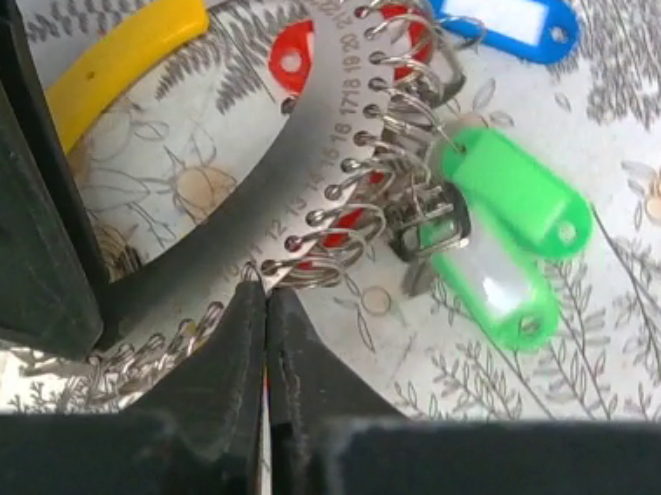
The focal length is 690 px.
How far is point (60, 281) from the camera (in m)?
0.151
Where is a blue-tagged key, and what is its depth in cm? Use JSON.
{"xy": [522, 20], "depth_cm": 20.3}
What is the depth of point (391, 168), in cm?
16.9
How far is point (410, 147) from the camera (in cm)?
17.3
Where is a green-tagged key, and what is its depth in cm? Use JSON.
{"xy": [546, 215], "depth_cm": 17.7}
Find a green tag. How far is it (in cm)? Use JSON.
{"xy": [496, 279], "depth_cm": 18.0}
